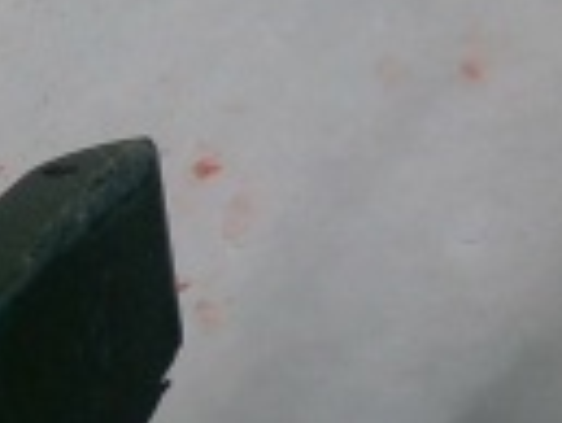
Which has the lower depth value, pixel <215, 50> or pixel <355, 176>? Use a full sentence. Comparing pixel <215, 50> and pixel <355, 176>, the smaller distance from the camera belongs to pixel <355, 176>.
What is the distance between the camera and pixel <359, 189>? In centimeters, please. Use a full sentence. From where the picture was taken, pixel <359, 189> is about 14.4 cm away.
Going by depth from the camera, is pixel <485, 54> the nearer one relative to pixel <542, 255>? No.
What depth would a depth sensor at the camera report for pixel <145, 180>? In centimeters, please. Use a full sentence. The distance from the camera to pixel <145, 180> is 10.6 cm.
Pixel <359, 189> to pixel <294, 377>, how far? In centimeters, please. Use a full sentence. From pixel <359, 189> to pixel <294, 377> it is 3.0 cm.
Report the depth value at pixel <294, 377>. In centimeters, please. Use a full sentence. The depth at pixel <294, 377> is 13.3 cm.
